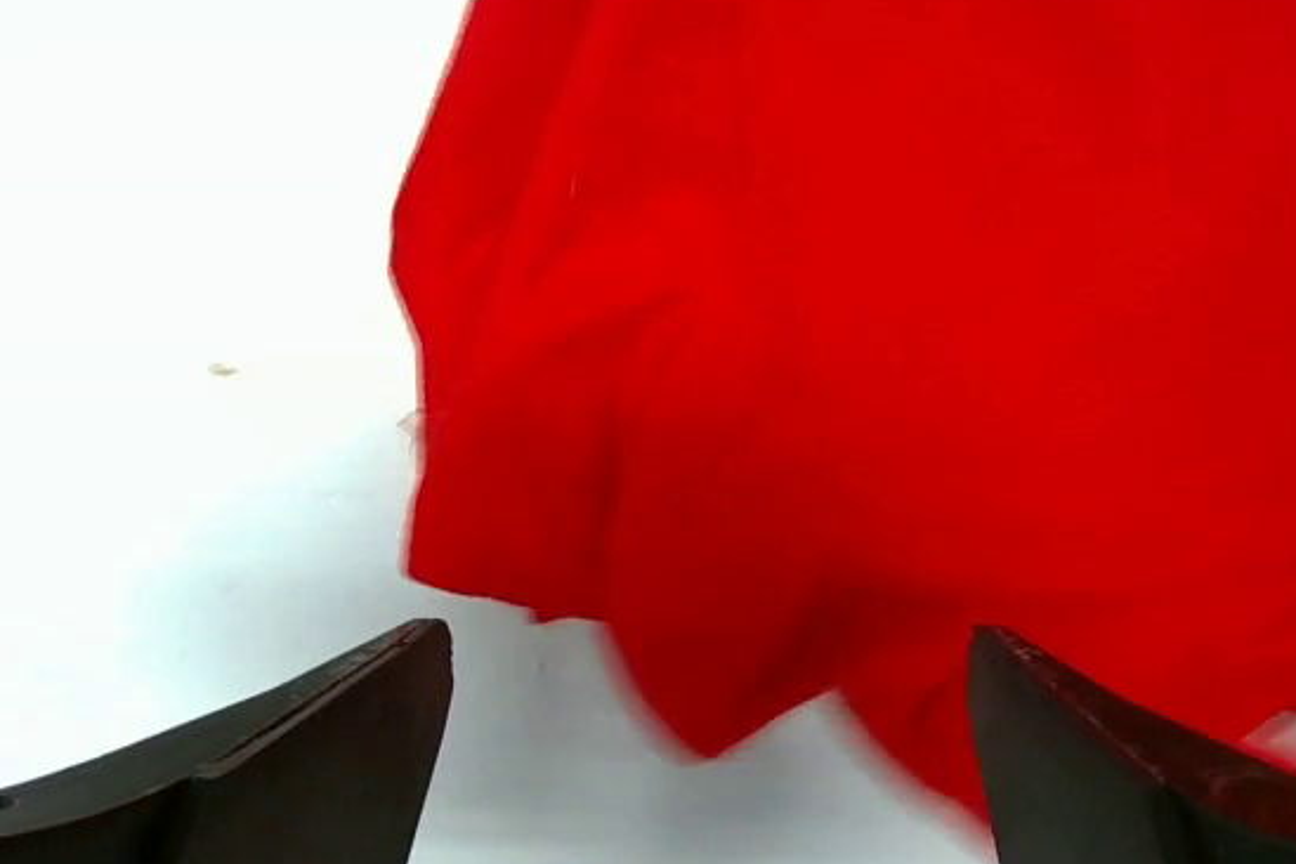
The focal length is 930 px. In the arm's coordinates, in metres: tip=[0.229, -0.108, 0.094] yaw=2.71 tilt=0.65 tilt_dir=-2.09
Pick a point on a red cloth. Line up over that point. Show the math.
Red cloth: pixel (874, 308)
Spot straight below the gripper: (698, 542)
Gap right in the image ≈ 0.042 m
Gap up in the image ≈ 0.053 m
Image right, in the arm's axes = (cos(yaw), sin(yaw)) = (cos(2.71), sin(2.71)) = (-0.908, 0.418)
Image up, in the arm's axes = (-sin(yaw), cos(yaw)) = (-0.418, -0.908)
Move = gap right * image right + gap up * image up = 0.042 * (-0.908, 0.418) + 0.053 * (-0.418, -0.908) = (-0.060, -0.031) m
Target = tip + move = (0.229, -0.108) + (-0.060, -0.031) = (0.169, -0.139) m
Distance to move = sqrt((-0.060)^2 + (-0.031)^2) = 0.068 m
Lined up before moving (within 0.02 m)? 0.068 >= 0.02, so no
